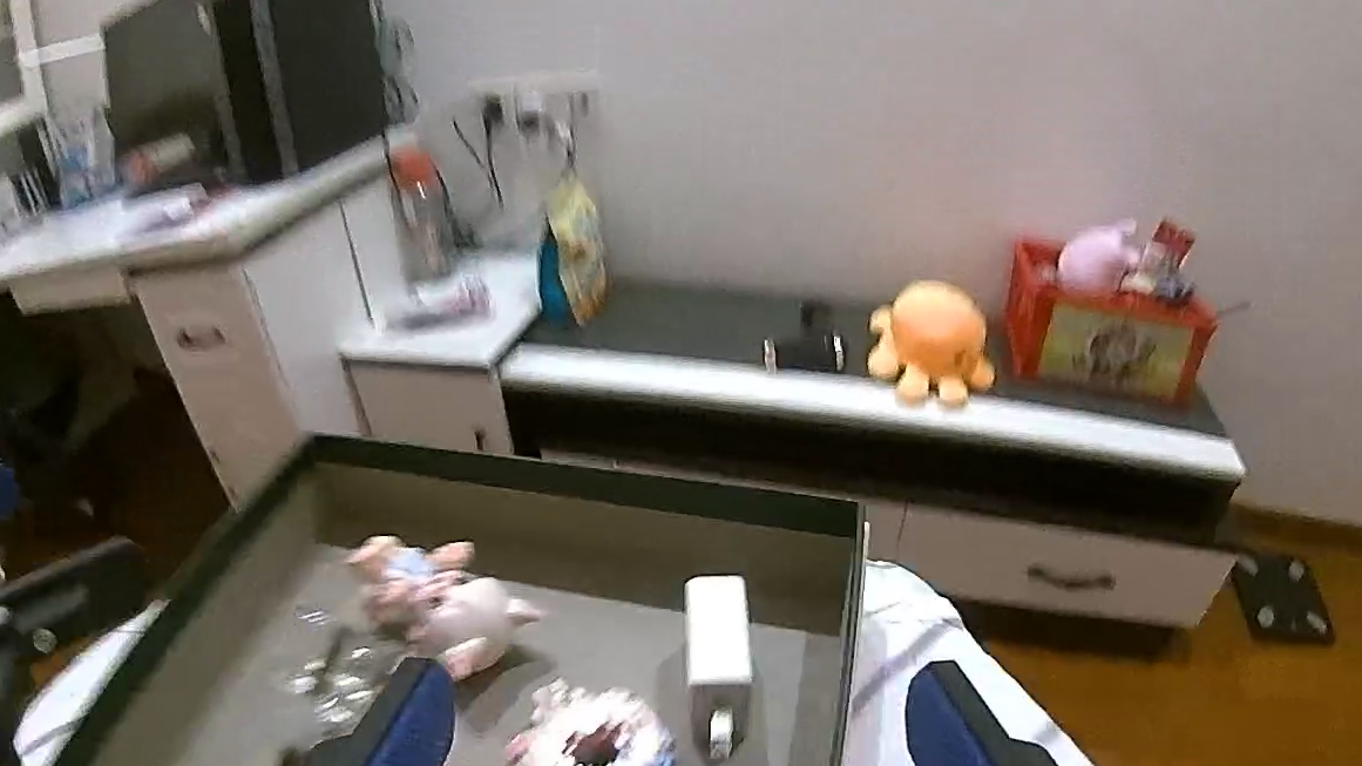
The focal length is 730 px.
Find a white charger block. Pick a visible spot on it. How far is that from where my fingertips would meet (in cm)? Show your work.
Where the fingertips would meet: pixel (681, 683), depth ≈ 12.9 cm
White charger block: pixel (719, 666), depth ≈ 24.6 cm
Forward = object depth − fingertip depth = 24.6 − 12.9 = 11.7 cm
Right of the fingertips ≈ 1.4 cm
Down from the fingertips ≈ 2.7 cm
Total distance = √(forward² + right² + down²) = √(11.7² + 1.4² + 2.7²) = 12.1 cm
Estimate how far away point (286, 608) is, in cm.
32.0
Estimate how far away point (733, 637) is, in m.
0.26
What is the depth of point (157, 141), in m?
1.16
